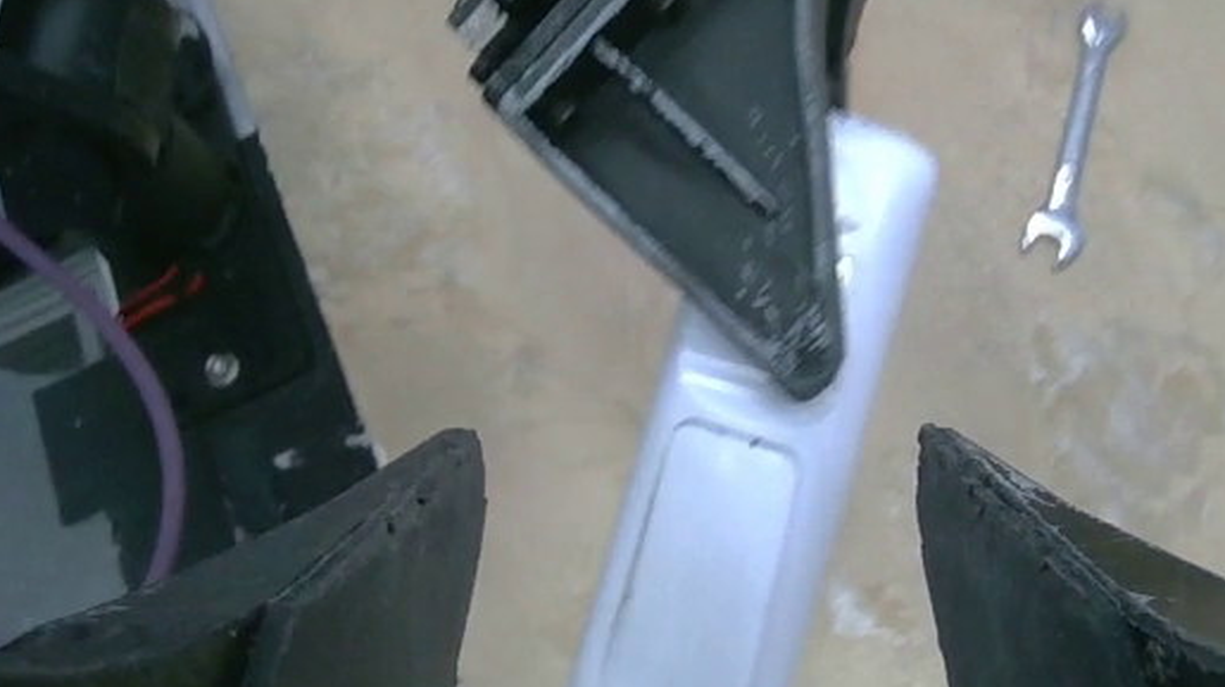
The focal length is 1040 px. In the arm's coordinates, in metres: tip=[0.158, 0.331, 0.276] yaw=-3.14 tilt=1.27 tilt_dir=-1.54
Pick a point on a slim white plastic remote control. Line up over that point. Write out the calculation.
Slim white plastic remote control: at (702, 619)
Where the gripper would land: (731, 540)
Error right in the image ≈ -0.006 m
Error up in the image ≈ -0.014 m
Image right, in the arm's axes = (cos(yaw), sin(yaw)) = (cos(-3.14), sin(-3.14)) = (-1.000, -0.002)
Image up, in the arm's axes = (-sin(yaw), cos(yaw)) = (0.002, -1.000)
Move = error right * image right + error up * image up = -0.006 * (-1.000, -0.002) + (-0.014) * (0.002, -1.000) = (0.006, 0.014) m
New position = tip + move = (0.158, 0.331) + (0.006, 0.014) = (0.164, 0.345) m
Distance to move = sqrt(0.006^2 + 0.014^2) = 0.015 m
Lined up to begin with (within 0.02 m)? 0.015 < 0.02, so yes
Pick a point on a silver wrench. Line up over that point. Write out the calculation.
Silver wrench: at (1102, 24)
Where the gripper would land: (731, 540)
Error right in the image ≈ 0.160 m
Error up in the image ≈ 0.268 m
Image right, in the arm's axes = (cos(yaw), sin(yaw)) = (cos(-3.14), sin(-3.14)) = (-1.000, -0.002)
Image up, in the arm's axes = (-sin(yaw), cos(yaw)) = (0.002, -1.000)
Move = error right * image right + error up * image up = 0.160 * (-1.000, -0.002) + 0.268 * (0.002, -1.000) = (-0.159, -0.268) m
New position = tip + move = (0.158, 0.331) + (-0.159, -0.268) = (-0.001, 0.063) m
Distance to move = sqrt((-0.159)^2 + (-0.268)^2) = 0.312 m
Lined up to begin with (within 0.02 m)? 0.312 >= 0.02, so no
